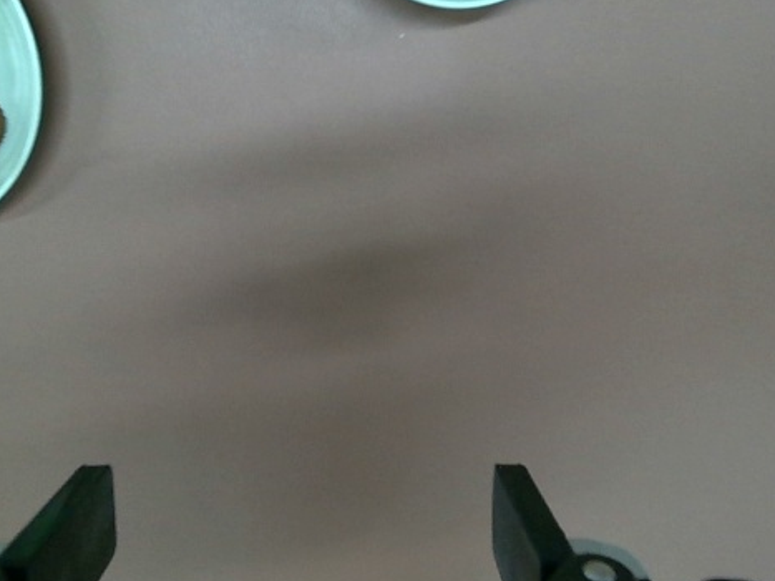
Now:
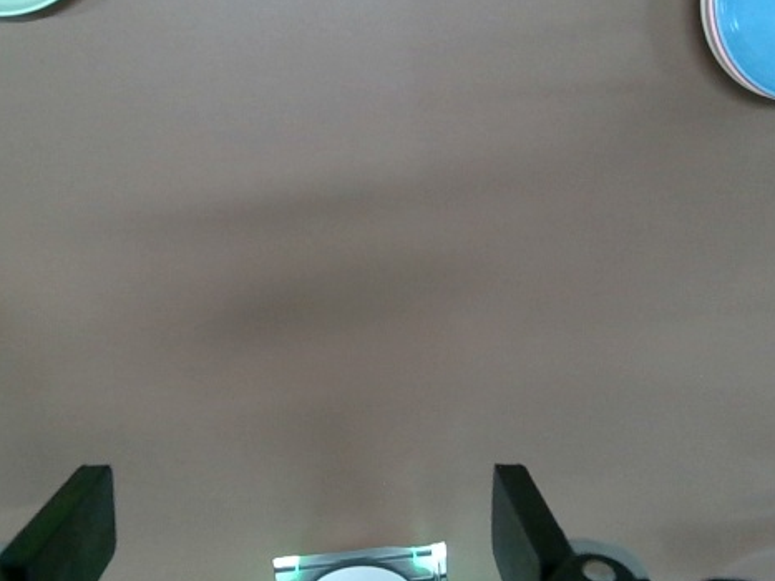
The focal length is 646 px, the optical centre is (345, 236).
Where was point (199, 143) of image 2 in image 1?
[199, 364]
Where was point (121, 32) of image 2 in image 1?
[80, 234]
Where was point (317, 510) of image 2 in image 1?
out of view
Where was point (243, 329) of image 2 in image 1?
[278, 579]
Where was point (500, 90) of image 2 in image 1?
[603, 260]
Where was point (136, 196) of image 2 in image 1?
[123, 434]
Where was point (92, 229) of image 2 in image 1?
hidden
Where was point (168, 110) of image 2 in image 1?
[153, 326]
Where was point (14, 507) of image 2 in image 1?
out of view
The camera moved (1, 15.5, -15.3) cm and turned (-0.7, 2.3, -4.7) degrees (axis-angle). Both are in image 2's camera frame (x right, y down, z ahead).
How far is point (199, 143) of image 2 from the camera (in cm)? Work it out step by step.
In image 1: (199, 364)
Lens distortion: small
Without the rotation = (199, 364) rotated by (0.7, -2.3, 4.7) degrees = (162, 344)
Shift in y = 344 − 143 = 201 px
Pixels from centre = 344 − 236 = 108 px
Depth = (focal length × move down − pixels from centre × move ahead) / shift = (646 × 15.5 − 108 × (-15.3)) / 201 = (10013 − (-1652.4)) / 201 = 11665.4 / 201 = 58.0 cm
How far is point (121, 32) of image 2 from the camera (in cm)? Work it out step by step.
In image 1: (80, 234)
Lens distortion: small
Without the rotation = (80, 234) rotated by (0.7, -2.3, 4.7) degrees = (51, 203)
Shift in y = 203 − 32 = 171 px
Pixels from centre = 203 − 236 = -33 px
Depth = (focal length × move down − pixels from centre × move ahead) / shift = (646 × 15.5 − (-33) × (-15.3)) / 171 = (10013 − 504.9) / 171 = 9508.1 / 171 = 55.6 cm
